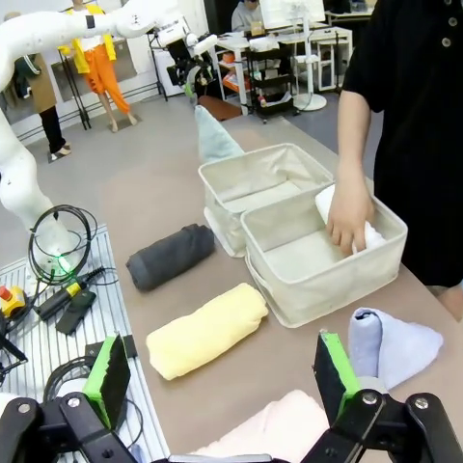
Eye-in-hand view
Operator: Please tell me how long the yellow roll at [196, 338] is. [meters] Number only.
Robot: 0.235
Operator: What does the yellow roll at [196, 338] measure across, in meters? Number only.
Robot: 0.092
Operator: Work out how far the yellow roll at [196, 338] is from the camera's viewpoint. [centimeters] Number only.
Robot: 60.1
